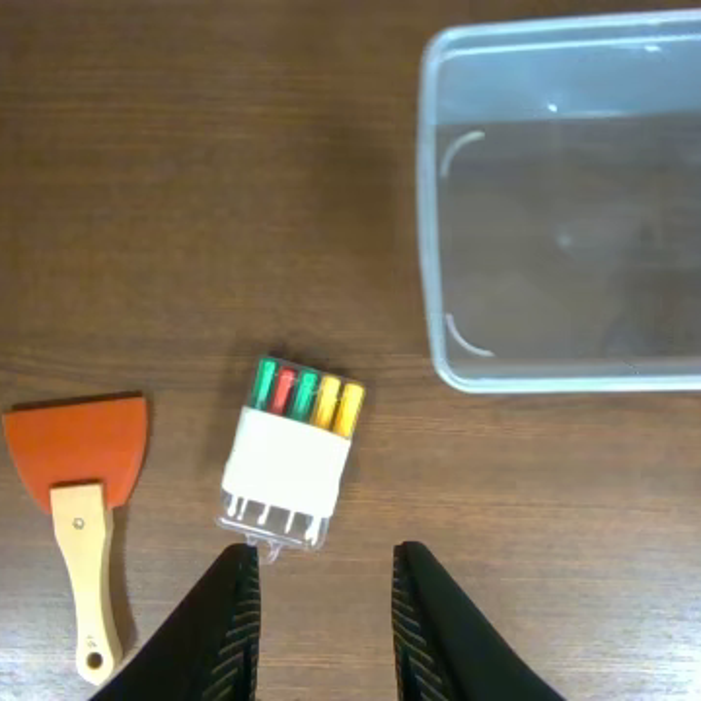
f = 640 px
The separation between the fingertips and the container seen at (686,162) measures 42.1 centimetres.
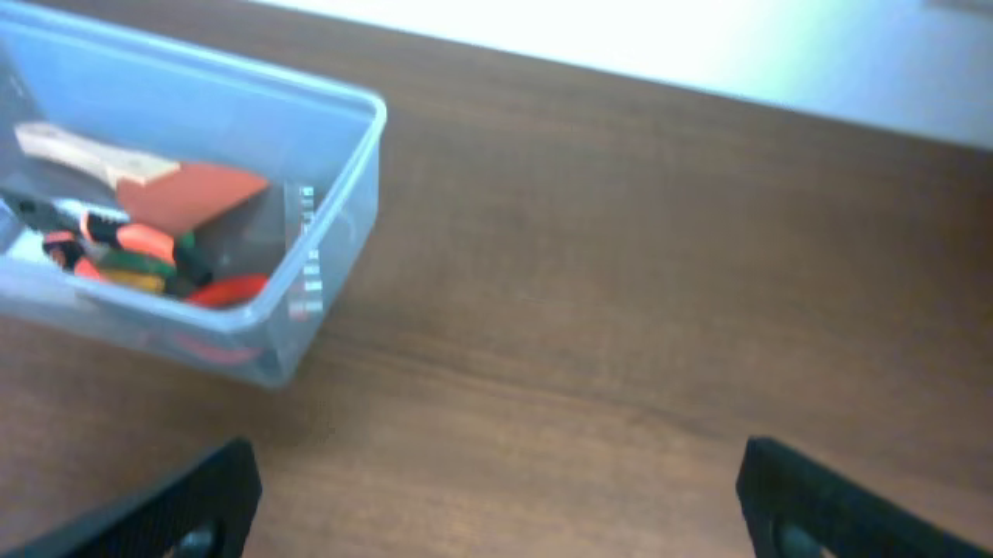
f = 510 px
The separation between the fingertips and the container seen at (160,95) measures 41.3 centimetres.
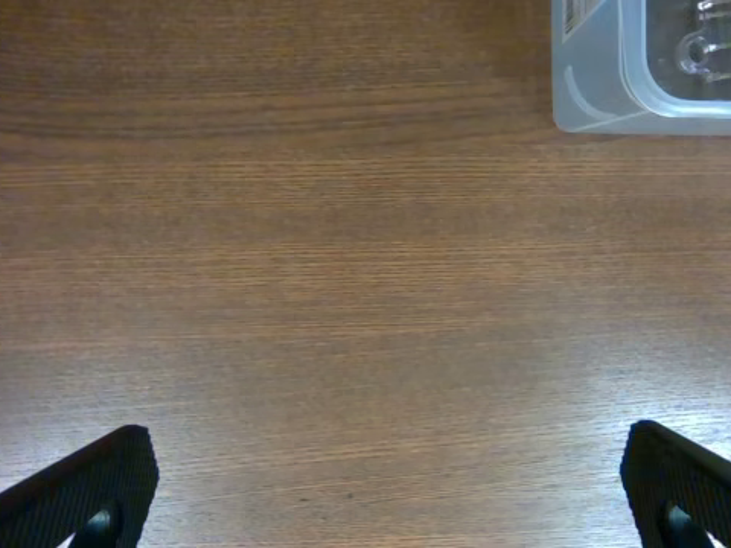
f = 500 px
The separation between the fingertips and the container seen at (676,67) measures 27.7 centimetres.
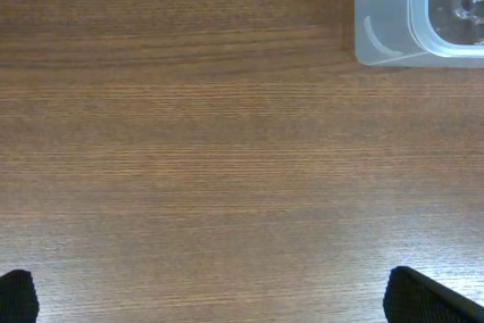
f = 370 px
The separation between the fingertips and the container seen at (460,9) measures 29.3 centimetres.
